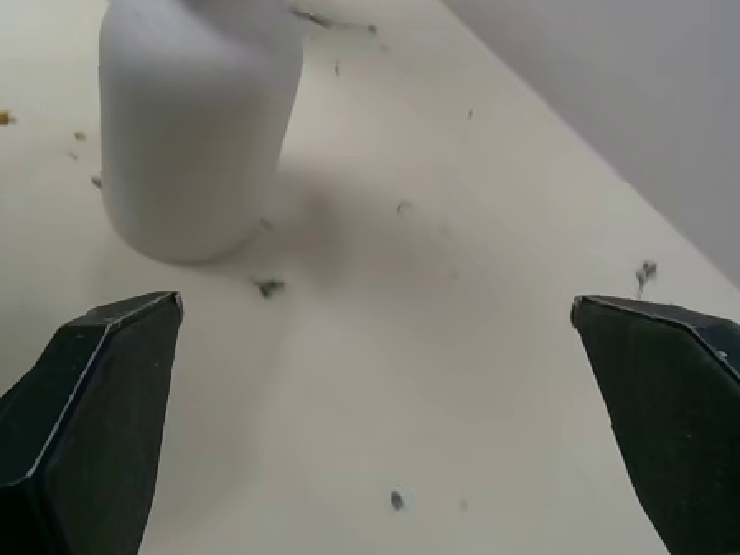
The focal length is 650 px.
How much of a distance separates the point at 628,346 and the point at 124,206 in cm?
24.4

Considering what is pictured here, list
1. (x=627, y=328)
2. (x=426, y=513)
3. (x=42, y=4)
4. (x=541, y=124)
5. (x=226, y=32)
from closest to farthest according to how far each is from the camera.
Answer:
(x=627, y=328)
(x=226, y=32)
(x=426, y=513)
(x=42, y=4)
(x=541, y=124)

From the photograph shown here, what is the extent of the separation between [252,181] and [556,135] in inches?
10.69

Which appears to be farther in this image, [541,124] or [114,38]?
[541,124]

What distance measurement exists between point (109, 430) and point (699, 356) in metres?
0.067

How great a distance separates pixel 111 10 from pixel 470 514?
249 millimetres

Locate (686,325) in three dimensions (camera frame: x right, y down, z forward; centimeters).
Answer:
(3.8, 0.6, 8.0)

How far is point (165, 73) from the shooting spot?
0.731ft

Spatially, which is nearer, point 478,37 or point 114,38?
point 114,38

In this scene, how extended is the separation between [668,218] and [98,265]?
0.371 meters

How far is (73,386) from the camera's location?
66mm

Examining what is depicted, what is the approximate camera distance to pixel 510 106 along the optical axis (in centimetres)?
47.2

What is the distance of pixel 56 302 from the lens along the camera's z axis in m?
0.273

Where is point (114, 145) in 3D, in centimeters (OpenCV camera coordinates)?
(-10.6, -5.5, 26.1)

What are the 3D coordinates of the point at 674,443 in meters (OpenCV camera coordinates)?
(0.037, 0.020, 0.081)

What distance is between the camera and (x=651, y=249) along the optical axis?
43.5 centimetres

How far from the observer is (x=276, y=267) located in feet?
1.064

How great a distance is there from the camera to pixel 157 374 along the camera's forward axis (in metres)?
0.090

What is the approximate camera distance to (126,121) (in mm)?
244

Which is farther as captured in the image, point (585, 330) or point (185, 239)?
point (185, 239)

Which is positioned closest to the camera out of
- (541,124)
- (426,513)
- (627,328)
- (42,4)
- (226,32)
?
(627,328)

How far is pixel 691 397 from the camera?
0.078 m
